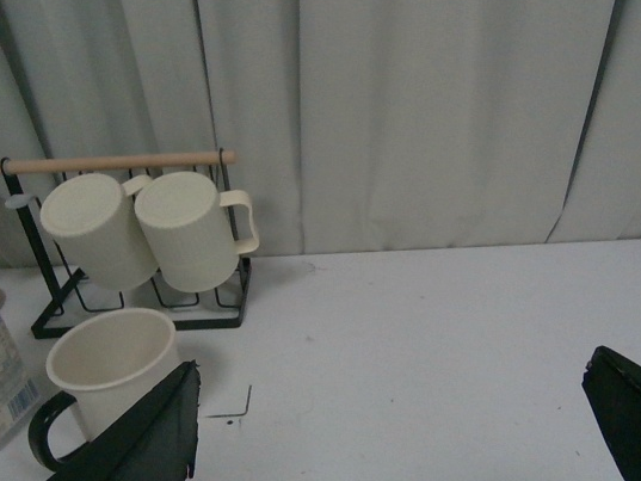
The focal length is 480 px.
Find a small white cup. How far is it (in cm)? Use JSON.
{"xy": [117, 353], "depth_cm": 41.3}
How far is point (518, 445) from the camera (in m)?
0.382
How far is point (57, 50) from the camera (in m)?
0.458
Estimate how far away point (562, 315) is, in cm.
52.5
